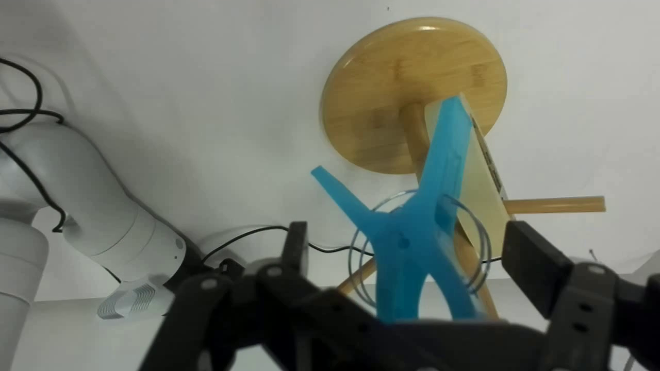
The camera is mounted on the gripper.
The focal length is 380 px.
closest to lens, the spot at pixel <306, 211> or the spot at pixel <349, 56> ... The spot at pixel <349, 56>
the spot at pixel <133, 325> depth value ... 0.602m
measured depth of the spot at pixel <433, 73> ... 0.309m
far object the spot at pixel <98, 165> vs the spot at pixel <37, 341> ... The spot at pixel <37, 341>
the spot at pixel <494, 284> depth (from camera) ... 0.620m
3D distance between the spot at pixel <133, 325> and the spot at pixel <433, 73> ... 0.585m
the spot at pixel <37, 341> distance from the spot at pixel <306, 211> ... 0.494m
